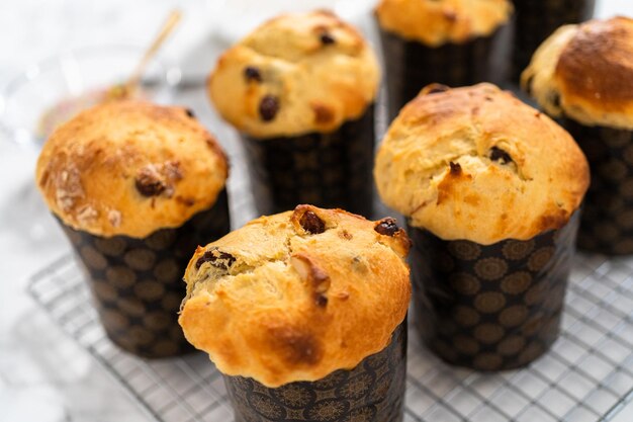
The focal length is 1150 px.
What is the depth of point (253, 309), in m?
0.403
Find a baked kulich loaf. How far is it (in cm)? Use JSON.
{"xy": [483, 222], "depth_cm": 44.2}
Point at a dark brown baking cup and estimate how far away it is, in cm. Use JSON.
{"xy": [147, 279], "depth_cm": 48.5}
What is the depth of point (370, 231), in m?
0.429
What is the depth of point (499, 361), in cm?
48.5
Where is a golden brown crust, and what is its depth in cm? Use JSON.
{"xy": [296, 294], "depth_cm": 40.5}
